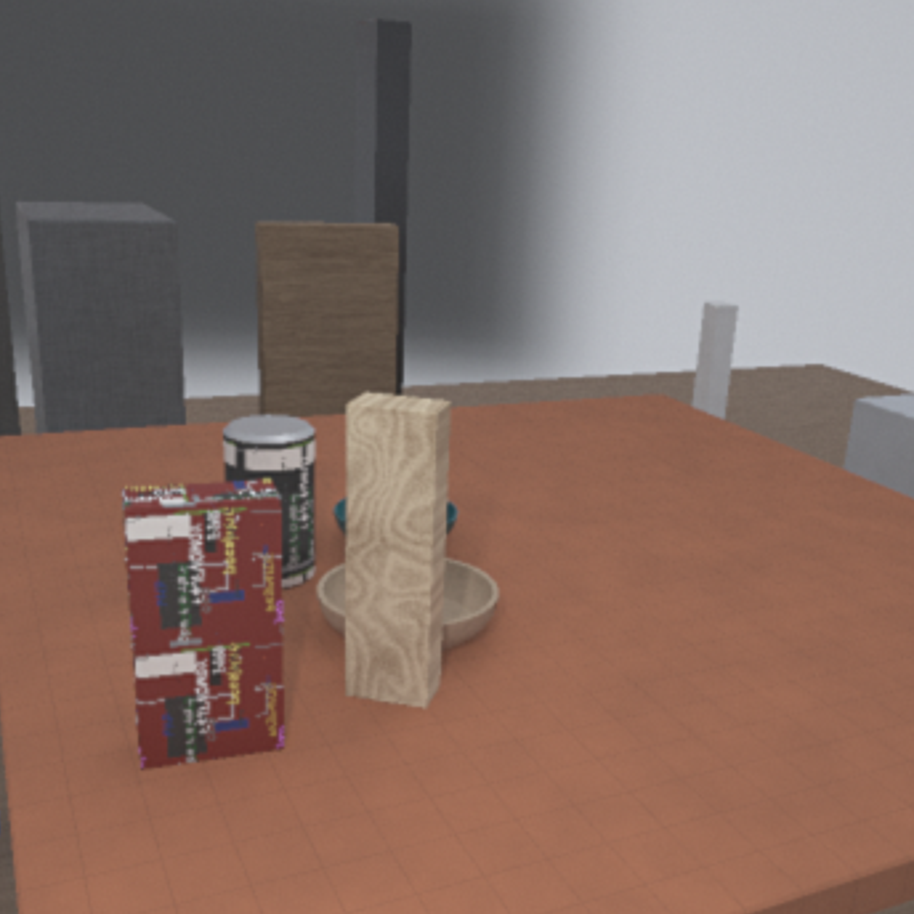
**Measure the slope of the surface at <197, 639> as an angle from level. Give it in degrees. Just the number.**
90

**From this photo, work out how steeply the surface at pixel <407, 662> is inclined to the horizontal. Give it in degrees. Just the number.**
90

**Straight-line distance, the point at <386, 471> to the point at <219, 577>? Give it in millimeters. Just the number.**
114

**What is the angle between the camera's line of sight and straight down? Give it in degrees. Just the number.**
73

